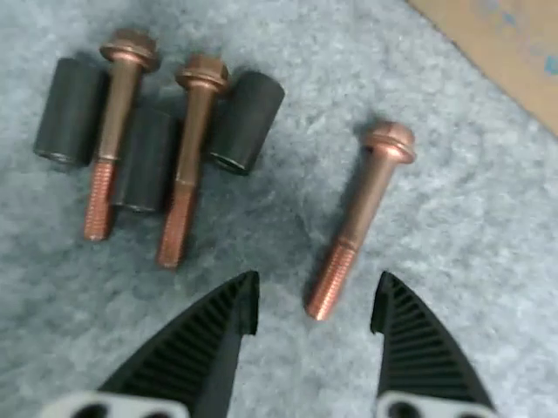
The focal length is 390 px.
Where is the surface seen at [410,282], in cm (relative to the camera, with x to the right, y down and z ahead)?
(4.3, 2.7, 14.2)

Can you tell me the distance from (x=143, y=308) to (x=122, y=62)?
0.09 meters

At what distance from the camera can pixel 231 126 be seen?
0.433 feet

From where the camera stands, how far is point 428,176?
0.15 metres

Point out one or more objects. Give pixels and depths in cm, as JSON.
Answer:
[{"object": "lone bolt", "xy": [357, 217], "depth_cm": 13.7}]

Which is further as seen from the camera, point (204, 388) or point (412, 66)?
point (412, 66)

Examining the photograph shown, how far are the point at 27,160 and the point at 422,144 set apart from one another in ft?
0.47

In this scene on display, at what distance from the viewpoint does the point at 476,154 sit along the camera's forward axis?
151mm

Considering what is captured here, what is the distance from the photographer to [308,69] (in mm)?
152

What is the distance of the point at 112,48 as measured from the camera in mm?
134

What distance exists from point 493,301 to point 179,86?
0.459ft

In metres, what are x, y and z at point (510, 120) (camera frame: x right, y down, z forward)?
(0.086, -0.035, 0.155)

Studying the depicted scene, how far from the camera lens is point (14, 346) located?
0.13 m

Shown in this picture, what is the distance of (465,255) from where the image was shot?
145mm

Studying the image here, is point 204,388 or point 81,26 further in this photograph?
point 81,26

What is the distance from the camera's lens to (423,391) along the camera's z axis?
0.08m
